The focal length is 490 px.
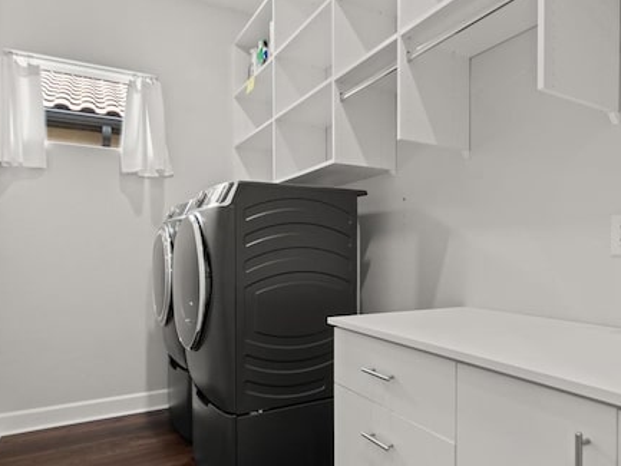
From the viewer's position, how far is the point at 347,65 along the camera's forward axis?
83.0 inches

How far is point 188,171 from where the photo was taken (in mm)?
3530

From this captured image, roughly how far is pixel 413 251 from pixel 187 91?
7.14 ft

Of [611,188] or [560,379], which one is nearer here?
[560,379]

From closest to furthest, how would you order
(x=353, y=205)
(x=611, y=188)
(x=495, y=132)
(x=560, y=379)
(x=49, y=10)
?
1. (x=560, y=379)
2. (x=611, y=188)
3. (x=495, y=132)
4. (x=353, y=205)
5. (x=49, y=10)

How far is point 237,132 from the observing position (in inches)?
143

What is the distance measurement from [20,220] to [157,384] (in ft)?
4.32

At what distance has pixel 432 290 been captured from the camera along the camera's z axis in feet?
6.77

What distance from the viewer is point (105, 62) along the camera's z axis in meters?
3.36

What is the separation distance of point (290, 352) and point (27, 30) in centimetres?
255

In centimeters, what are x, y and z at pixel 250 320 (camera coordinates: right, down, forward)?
(-23, 35, 198)

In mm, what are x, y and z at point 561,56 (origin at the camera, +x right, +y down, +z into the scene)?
(626, -440, 1171)

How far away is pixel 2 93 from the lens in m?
2.99

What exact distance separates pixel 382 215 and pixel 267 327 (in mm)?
832

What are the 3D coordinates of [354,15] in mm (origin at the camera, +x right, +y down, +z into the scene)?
(201, -942, 2153)

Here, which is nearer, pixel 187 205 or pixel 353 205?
pixel 353 205

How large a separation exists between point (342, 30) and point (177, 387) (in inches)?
83.8

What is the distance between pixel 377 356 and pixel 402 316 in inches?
11.5

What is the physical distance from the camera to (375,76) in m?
2.04

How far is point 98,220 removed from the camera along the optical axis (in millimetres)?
3292

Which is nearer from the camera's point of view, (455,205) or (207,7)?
(455,205)

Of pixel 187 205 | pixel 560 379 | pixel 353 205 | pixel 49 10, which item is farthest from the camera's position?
pixel 49 10

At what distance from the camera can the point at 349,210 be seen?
7.30 ft
